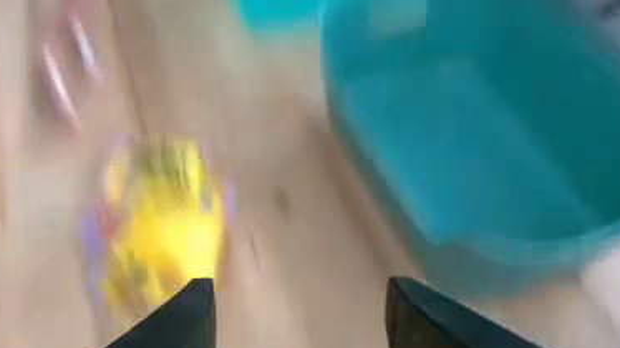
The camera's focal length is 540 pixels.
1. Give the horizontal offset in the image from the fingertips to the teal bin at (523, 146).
For the fingers to line up with the teal bin at (523, 146), the hand should shift 0.162 metres right.
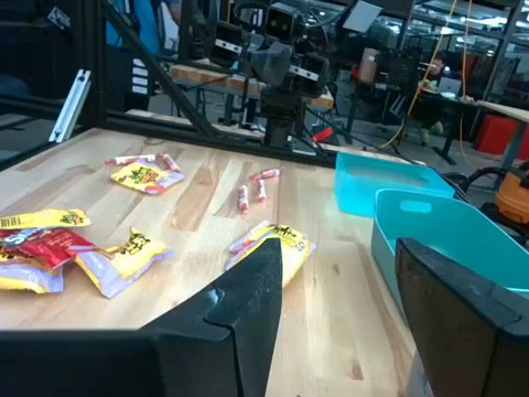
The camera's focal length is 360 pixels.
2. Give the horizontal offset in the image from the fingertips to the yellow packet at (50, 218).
For the fingers to line up with the yellow packet at (50, 218), the hand should shift 0.289 metres left.
